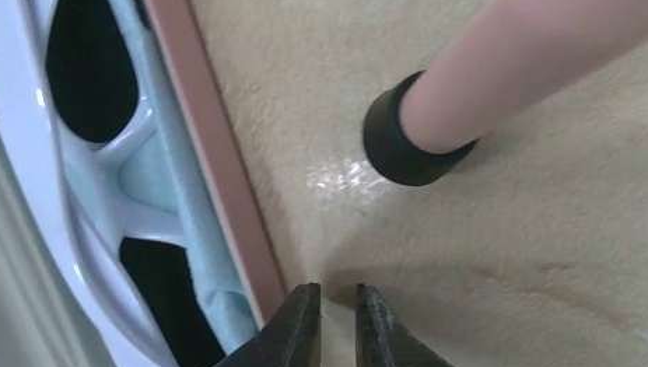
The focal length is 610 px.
[request] If you measured from the camera, how much farther would the surface at x=77, y=226 be than the surface at x=459, y=87?
A. 11.7 centimeters B. 6.0 centimeters C. 3.1 centimeters
[reply] B
[request] Check if the surface at x=151, y=213 is closer to camera than the surface at x=349, y=48.
A. Yes B. No
[reply] B
[request] how far past the surface at x=647, y=317 is the surface at x=0, y=285, depth-wise
A. 17.8 centimeters B. 1.8 centimeters C. 3.9 centimeters D. 8.3 centimeters
[reply] C
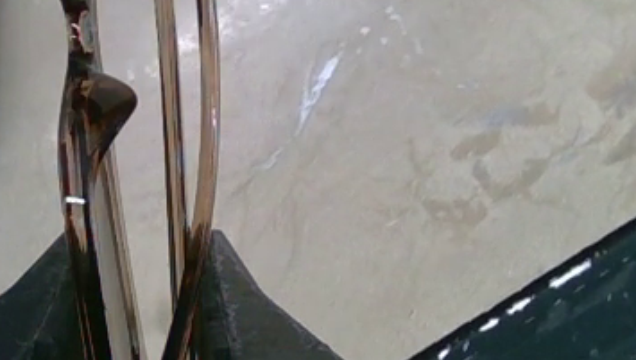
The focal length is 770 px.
[request] If you measured from the camera, how much farther would the surface at x=567, y=214 be than the surface at x=197, y=280?
A. 33.4 centimeters B. 20.0 centimeters C. 12.0 centimeters
[reply] B
[request] Check if the surface at x=34, y=199 is closer to camera than the surface at x=620, y=181.
A. No B. Yes
[reply] B
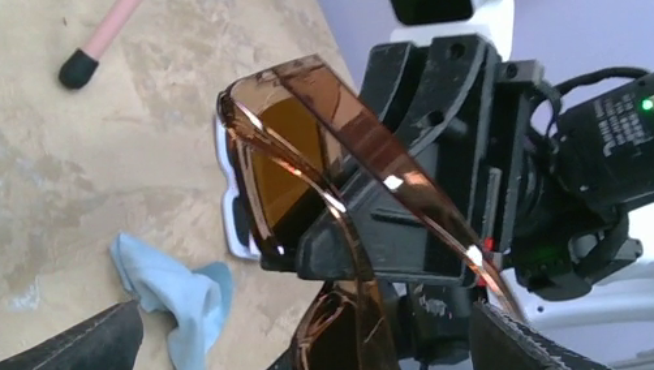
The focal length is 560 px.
[request] If you measured from the camera, how much farther would the surface at x=24, y=229 be than the surface at x=559, y=136?
A. 8.8 centimeters B. 5.5 centimeters
[reply] B
[request] Check if the surface at x=81, y=310 is closer to camera than the surface at x=494, y=336.
A. No B. Yes
[reply] A
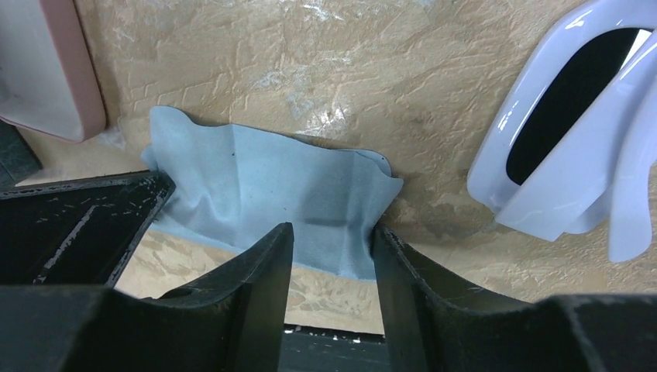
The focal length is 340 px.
[request] If you measured from the camera, how much farther would the surface at x=234, y=114 be than the surface at x=639, y=246?
A. 2.9 centimeters B. 4.7 centimeters
[reply] B
[request] Check if the surface at x=225, y=131 is closer to camera than the surface at x=421, y=70.
A. Yes B. No
[reply] B
